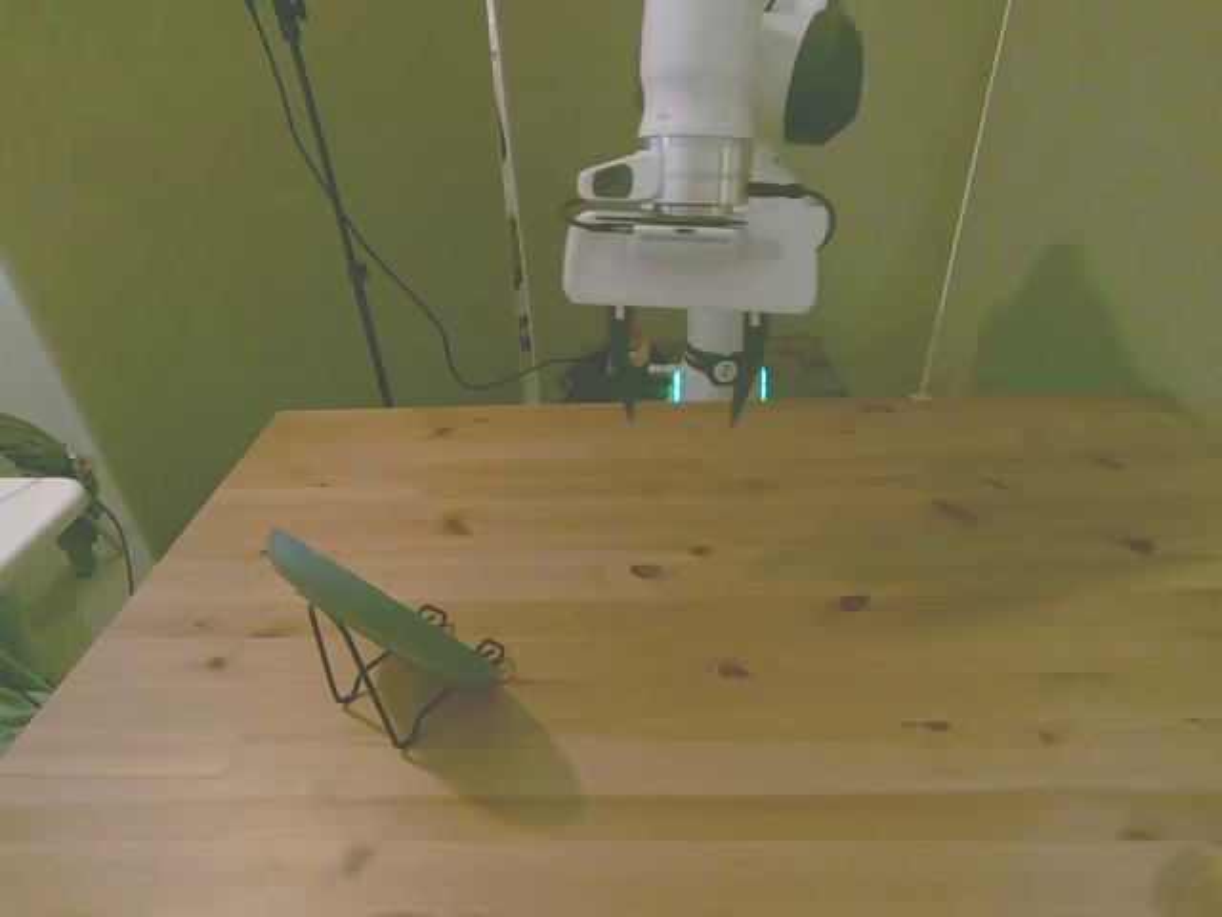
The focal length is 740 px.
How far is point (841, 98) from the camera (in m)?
0.58
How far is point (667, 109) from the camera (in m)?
0.53
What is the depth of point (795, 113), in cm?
58.7
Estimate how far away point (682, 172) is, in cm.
53.0
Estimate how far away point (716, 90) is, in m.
0.52
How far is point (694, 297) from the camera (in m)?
0.58
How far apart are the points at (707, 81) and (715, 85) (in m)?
0.006
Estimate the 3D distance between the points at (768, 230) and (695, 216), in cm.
5.5
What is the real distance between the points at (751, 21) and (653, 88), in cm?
7.7
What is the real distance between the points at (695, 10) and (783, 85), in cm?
11.2
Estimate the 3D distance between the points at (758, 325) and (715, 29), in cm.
20.9
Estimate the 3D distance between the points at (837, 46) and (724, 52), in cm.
11.6
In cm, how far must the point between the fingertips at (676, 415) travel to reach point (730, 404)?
4.9
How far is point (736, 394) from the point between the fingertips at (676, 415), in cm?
5.5
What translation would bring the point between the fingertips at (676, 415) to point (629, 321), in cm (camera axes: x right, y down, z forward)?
-4.2, -7.5, -3.1
